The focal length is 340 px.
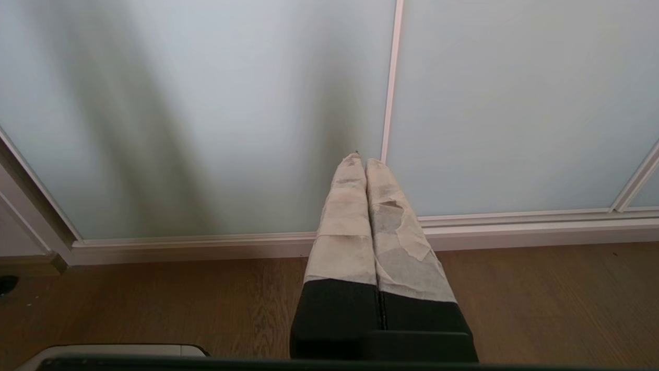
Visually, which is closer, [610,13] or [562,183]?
[610,13]

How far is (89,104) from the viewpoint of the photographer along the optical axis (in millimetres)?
648

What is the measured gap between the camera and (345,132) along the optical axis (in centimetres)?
70.2

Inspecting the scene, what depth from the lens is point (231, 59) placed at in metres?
0.600

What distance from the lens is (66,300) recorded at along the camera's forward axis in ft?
2.800

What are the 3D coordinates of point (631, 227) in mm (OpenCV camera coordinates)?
(804, 110, 883)

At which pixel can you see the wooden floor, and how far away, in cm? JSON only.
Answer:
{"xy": [152, 301], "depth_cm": 84.8}

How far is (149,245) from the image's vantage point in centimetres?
88.5

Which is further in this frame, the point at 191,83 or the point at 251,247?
the point at 251,247

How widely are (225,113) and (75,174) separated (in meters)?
0.392

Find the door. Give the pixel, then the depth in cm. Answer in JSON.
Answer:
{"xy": [204, 102], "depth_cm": 65.2}

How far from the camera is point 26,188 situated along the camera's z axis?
77.3 cm

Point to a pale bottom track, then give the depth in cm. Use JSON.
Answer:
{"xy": [518, 229], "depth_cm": 86.8}

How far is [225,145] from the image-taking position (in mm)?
715

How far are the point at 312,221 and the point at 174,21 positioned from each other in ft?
1.712

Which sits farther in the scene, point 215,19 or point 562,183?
point 562,183

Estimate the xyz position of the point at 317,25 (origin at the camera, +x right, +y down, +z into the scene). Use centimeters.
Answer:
(-2.0, -26.8, 56.6)

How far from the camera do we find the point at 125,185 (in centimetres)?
77.8

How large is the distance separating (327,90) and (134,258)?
0.696 metres

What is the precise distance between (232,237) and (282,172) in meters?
0.256
